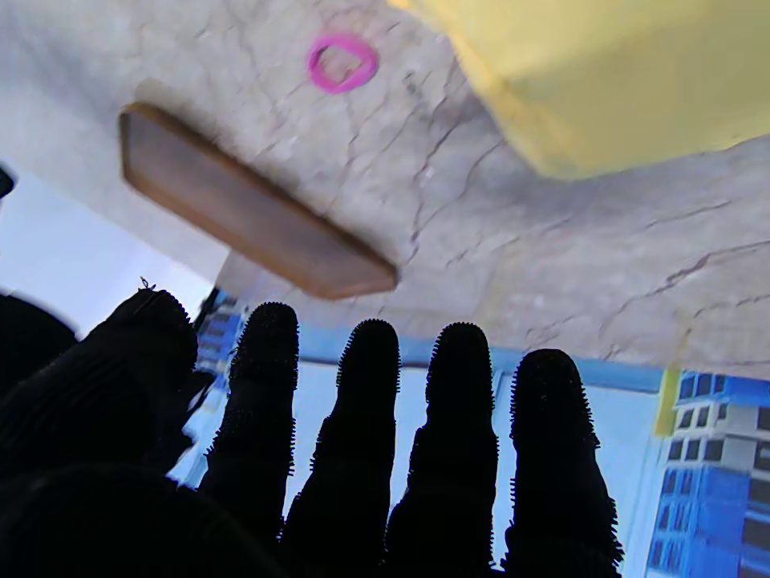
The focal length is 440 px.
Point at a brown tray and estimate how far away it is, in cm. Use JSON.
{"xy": [253, 204], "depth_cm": 43.8}
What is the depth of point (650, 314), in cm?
32.9
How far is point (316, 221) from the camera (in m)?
0.414
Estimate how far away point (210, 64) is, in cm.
28.7
